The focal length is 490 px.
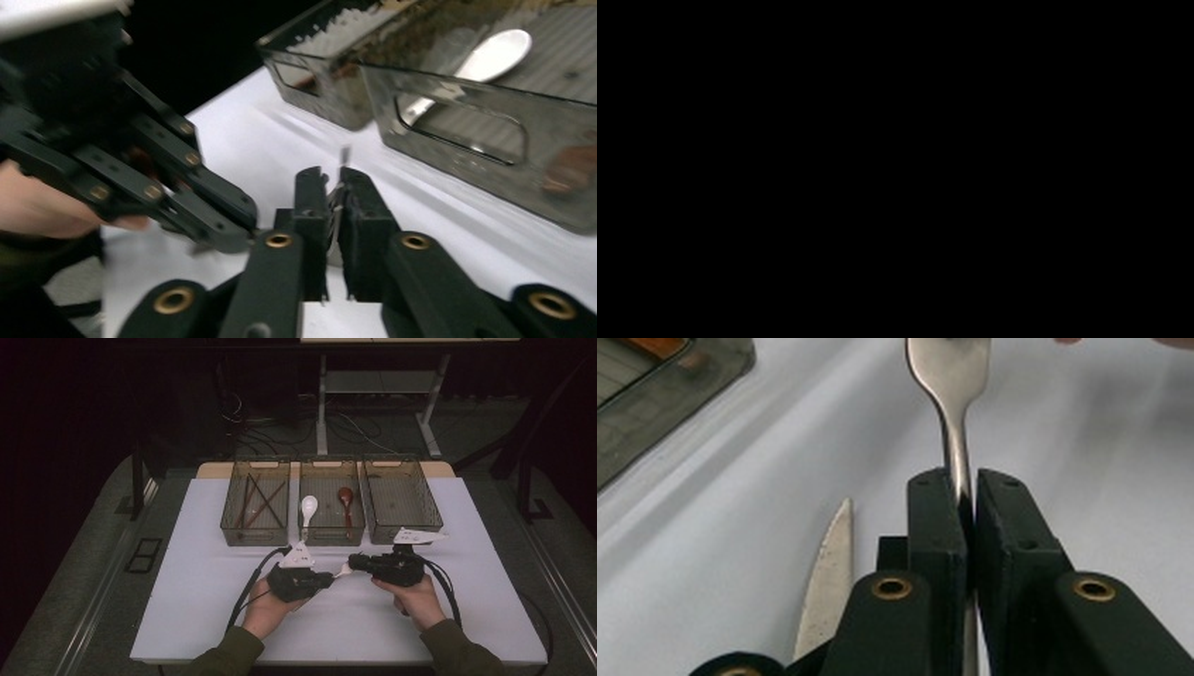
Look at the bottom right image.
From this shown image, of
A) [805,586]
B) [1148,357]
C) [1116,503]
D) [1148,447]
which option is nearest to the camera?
[805,586]

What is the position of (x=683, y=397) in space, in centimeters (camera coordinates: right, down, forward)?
(-8.4, -4.4, 19.5)

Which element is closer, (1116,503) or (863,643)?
(863,643)

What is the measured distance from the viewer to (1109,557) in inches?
7.28

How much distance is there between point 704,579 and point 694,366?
85 millimetres

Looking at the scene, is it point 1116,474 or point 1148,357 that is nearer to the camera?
point 1116,474

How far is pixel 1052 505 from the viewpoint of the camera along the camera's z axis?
7.74 inches

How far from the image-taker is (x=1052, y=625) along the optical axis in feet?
0.22

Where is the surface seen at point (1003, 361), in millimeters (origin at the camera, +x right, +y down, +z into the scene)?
(56, -76, 248)

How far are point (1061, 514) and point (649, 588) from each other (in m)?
0.15

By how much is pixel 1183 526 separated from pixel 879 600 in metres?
0.18

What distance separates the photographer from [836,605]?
0.16 meters

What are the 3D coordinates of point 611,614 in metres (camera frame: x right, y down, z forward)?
(-0.089, 0.033, 0.159)

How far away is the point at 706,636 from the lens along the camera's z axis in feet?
0.52

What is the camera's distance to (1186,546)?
0.626 ft

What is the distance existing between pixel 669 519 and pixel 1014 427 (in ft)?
0.48

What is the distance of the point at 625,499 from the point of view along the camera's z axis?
18.2 centimetres

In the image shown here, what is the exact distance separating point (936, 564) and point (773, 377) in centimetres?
17.7

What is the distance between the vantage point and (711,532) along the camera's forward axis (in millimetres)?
178

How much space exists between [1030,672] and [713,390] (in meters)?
0.18

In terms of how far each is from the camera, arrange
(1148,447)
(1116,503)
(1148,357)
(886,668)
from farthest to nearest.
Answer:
(1148,357), (1148,447), (1116,503), (886,668)

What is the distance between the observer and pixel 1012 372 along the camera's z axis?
0.797 feet

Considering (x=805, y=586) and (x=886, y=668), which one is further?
(x=805, y=586)
